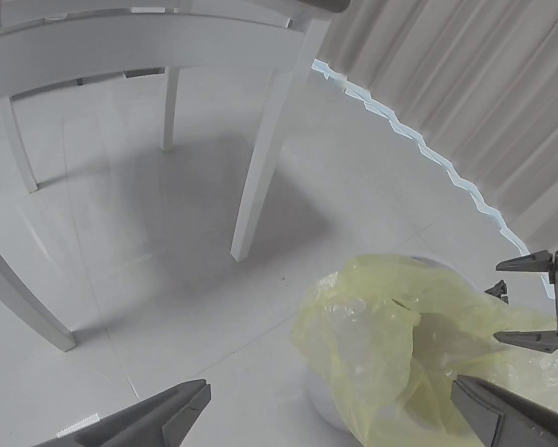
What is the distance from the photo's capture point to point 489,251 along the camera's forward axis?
0.825 metres

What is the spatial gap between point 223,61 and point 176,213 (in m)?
0.390

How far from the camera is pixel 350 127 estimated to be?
1.115m

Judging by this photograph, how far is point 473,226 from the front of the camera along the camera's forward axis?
35.89 inches

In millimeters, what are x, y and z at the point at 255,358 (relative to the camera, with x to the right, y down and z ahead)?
(-43, 214, 389)

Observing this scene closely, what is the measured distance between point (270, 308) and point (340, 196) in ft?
1.349

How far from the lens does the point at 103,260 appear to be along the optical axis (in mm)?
430

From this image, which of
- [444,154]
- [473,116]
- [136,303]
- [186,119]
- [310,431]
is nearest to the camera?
[310,431]

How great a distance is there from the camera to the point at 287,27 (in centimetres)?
22.6

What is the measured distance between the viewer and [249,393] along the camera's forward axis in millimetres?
351

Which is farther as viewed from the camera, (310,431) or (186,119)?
(186,119)

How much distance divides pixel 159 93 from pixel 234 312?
81.2cm

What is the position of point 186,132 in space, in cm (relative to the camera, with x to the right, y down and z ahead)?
(-27.0, -26.3, 74.0)

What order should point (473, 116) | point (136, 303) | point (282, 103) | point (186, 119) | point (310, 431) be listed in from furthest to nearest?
point (473, 116)
point (186, 119)
point (136, 303)
point (310, 431)
point (282, 103)

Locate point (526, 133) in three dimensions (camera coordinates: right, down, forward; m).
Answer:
(1.094, -0.455, 0.846)

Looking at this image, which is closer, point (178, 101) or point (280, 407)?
point (280, 407)

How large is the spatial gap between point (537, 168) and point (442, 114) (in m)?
0.545

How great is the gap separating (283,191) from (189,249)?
0.290 meters

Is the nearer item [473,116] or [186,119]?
[186,119]

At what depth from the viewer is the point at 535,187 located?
851 mm

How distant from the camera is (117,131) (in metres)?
0.666

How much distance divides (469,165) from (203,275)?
51.73 inches

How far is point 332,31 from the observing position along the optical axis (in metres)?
1.504
